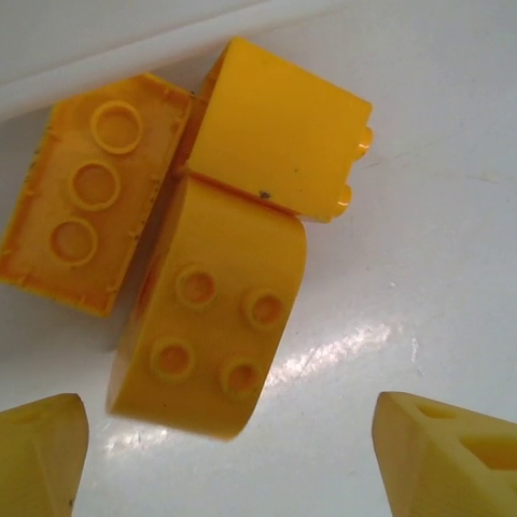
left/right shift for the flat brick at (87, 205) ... left 0.04 m
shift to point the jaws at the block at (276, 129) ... right 0.01 m, up 0.06 m
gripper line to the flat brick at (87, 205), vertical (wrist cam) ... up 0.04 m
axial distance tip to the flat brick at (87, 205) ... 0.03 m
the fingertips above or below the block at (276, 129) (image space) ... below
